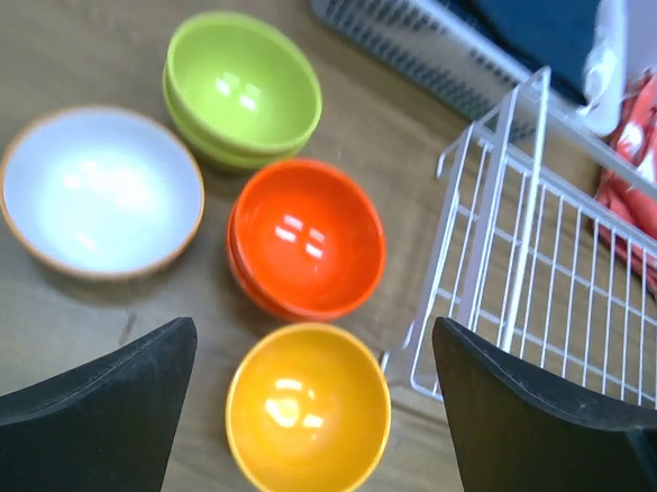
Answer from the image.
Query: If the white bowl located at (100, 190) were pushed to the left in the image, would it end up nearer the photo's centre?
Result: no
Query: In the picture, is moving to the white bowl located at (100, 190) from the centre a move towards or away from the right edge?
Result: away from
